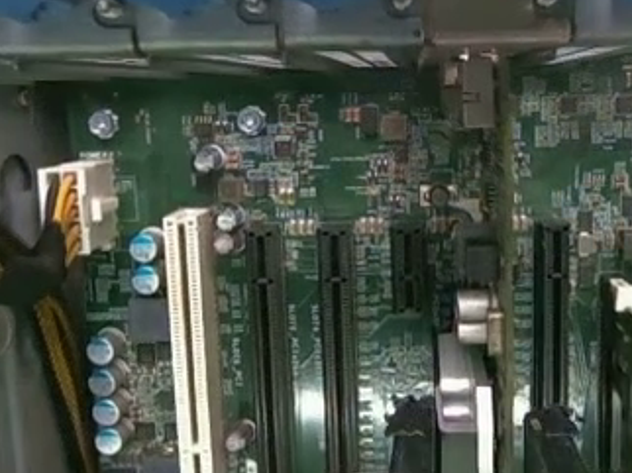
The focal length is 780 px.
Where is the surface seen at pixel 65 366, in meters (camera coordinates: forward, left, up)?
(0.230, 0.069, -0.036)

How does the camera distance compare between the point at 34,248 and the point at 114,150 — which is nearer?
the point at 34,248

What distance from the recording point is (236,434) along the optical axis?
0.758 ft

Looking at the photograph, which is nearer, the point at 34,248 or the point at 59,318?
the point at 34,248

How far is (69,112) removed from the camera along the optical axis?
229 millimetres

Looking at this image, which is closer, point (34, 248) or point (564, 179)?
point (34, 248)

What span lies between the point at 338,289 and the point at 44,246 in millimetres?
79

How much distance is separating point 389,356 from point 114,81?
0.363 feet

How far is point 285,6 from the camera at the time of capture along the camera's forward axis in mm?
108

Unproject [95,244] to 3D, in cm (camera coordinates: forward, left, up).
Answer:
(21.6, 5.7, -0.2)

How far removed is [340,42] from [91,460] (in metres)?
0.18

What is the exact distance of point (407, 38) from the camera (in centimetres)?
10.8

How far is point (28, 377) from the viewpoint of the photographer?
0.22 meters

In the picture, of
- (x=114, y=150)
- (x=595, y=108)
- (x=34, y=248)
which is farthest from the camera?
(x=114, y=150)

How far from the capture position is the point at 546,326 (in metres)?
0.22

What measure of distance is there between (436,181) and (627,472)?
10.2 cm

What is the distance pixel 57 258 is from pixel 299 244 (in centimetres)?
6.7

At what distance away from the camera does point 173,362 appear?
22.4cm

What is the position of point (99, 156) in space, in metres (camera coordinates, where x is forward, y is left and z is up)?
(0.229, 0.060, 0.023)

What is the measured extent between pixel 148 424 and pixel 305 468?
0.05 m

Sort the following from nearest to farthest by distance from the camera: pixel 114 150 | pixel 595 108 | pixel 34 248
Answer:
1. pixel 34 248
2. pixel 595 108
3. pixel 114 150

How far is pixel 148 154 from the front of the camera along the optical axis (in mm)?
227

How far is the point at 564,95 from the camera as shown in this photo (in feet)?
0.68
